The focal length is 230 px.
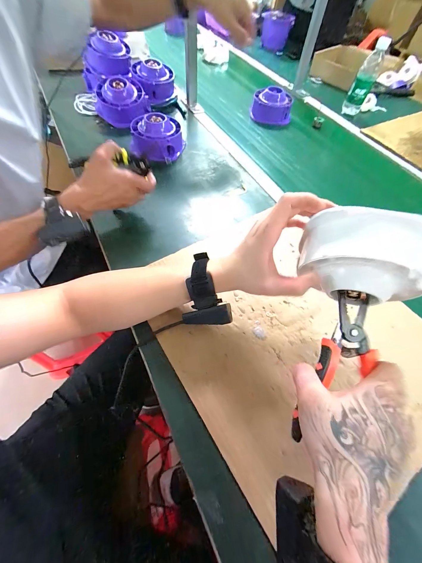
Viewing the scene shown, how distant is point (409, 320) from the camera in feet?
1.290

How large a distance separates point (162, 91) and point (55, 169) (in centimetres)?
46.3

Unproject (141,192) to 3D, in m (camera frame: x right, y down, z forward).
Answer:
(-0.128, -0.164, 0.425)

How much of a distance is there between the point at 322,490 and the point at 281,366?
168 millimetres

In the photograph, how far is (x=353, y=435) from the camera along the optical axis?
0.190m

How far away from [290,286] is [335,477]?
0.543 ft

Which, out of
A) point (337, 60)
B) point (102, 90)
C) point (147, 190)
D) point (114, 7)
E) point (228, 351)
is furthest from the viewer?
point (337, 60)

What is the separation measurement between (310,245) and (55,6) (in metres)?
0.651

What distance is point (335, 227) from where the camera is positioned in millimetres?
243

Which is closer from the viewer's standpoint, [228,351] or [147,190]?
[228,351]

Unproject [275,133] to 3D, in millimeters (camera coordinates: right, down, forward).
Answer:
(221, -509, 790)

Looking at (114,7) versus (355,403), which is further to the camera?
(114,7)

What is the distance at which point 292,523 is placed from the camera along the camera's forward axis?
20.8cm

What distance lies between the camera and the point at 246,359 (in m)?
0.346

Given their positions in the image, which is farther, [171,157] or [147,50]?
[147,50]

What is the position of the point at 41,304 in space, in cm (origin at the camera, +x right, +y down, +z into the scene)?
(-21.5, 2.9, 29.2)

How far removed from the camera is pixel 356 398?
207 millimetres

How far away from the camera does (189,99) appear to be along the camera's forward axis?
2.468 feet

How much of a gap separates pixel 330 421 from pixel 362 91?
3.382 ft

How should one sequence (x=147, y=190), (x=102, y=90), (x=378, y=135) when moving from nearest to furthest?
(x=147, y=190), (x=102, y=90), (x=378, y=135)

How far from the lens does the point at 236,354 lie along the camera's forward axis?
0.352 m

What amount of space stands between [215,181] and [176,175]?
0.100 meters

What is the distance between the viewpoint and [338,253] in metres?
0.232
